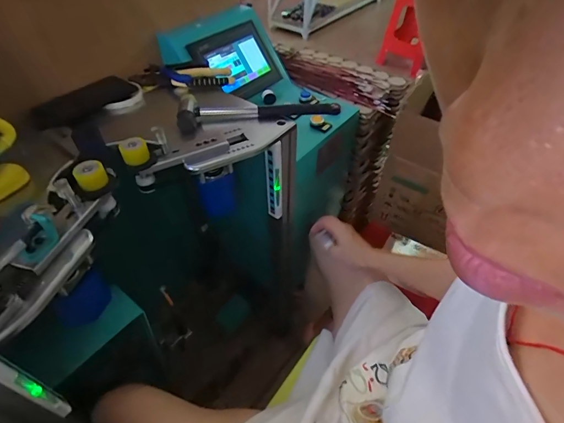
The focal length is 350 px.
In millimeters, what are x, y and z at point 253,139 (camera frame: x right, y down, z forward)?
(-47, -117, 563)

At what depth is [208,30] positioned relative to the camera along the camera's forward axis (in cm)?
72.8

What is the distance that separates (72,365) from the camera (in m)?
0.492

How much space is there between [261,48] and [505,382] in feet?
2.701

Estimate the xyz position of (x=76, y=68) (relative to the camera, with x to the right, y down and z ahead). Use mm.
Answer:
(-524, -366, 880)

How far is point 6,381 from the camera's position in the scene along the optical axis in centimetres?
36.3

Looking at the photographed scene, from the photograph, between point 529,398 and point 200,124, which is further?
point 200,124

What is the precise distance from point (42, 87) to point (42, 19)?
39.4 cm

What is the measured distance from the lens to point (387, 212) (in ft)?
2.635

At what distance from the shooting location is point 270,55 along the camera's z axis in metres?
0.833

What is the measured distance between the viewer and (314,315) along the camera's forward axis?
102.4 centimetres

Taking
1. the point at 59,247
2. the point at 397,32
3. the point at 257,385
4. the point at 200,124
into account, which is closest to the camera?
the point at 59,247

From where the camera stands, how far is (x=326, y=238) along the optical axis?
0.681m

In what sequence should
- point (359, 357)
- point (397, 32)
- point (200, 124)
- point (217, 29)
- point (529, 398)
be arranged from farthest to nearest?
point (397, 32) > point (217, 29) > point (200, 124) > point (359, 357) > point (529, 398)

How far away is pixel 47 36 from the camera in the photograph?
0.691 meters

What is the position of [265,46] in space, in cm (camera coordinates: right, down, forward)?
(-4.0, -39.6, 82.9)

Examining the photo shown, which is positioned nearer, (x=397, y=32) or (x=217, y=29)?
(x=217, y=29)

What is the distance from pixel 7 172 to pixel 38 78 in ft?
1.889

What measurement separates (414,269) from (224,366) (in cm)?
70.7

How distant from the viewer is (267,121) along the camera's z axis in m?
0.606

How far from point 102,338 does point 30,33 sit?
2.028 feet

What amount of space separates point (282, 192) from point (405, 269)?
261 millimetres

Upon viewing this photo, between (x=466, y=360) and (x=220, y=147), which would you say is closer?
(x=466, y=360)
